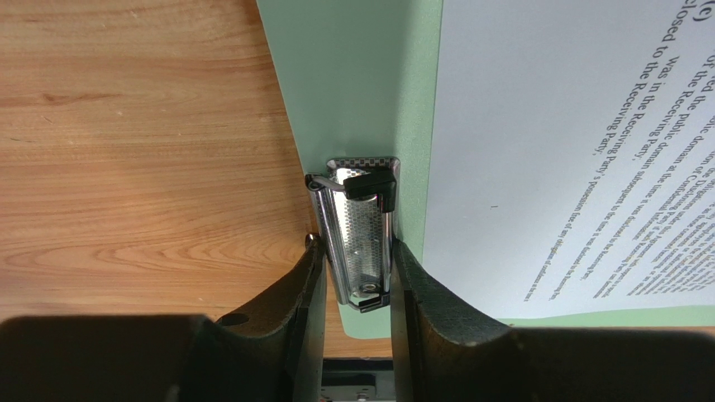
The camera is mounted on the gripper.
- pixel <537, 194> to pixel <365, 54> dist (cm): 8
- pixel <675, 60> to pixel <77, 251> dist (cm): 22
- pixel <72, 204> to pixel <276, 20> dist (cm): 11
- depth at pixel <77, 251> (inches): 6
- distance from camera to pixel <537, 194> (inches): 5
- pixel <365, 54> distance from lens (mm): 85
